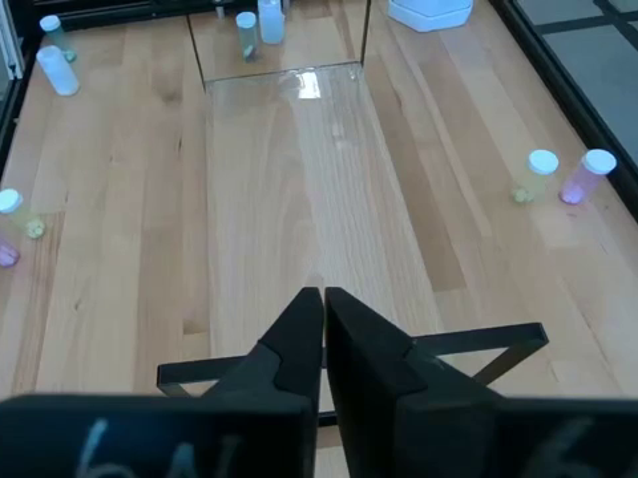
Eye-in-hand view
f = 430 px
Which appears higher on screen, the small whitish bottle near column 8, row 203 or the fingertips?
the small whitish bottle near column 8, row 203

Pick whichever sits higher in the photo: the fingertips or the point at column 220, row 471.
the fingertips

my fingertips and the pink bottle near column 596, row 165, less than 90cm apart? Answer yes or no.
yes

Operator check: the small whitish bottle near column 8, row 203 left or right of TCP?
left

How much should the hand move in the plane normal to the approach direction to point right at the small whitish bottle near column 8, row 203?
293mm to the left, then 70mm down

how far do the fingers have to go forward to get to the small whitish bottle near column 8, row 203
approximately 331mm

